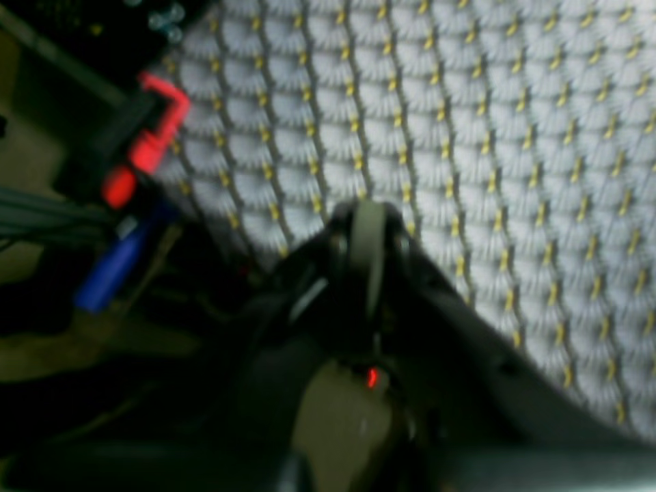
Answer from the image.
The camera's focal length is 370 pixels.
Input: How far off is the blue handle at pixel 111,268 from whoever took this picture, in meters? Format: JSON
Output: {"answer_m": 0.287}
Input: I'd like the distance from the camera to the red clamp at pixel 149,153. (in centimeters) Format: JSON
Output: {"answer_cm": 24.2}
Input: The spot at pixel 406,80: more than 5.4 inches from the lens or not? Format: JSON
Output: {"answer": true}
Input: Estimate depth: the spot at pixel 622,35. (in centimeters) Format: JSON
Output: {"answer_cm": 24.3}
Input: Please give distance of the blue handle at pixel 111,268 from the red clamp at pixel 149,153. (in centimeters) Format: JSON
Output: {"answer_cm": 10.0}
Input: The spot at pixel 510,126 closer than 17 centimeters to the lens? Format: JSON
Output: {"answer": false}
